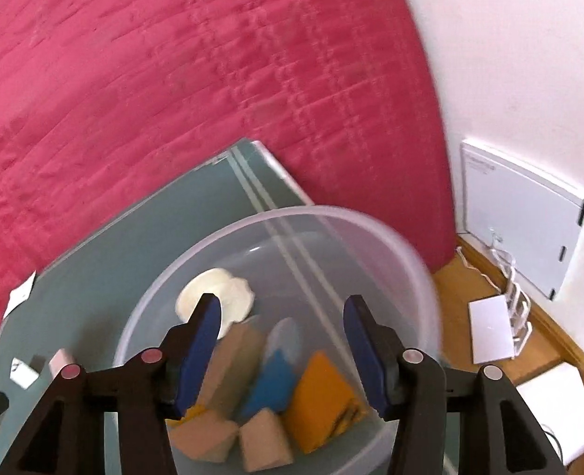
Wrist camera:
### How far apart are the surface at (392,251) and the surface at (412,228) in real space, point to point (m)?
About 0.701 meters apart.

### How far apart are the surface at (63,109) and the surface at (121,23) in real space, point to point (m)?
About 0.210 meters apart.

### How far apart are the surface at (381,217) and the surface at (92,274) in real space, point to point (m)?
About 0.678 meters apart.

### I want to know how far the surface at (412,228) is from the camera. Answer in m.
Somewhere near 0.806 meters.

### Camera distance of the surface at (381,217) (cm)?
It's about 74.5 centimeters away.

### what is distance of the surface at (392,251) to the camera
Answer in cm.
Around 17.2 centimeters.

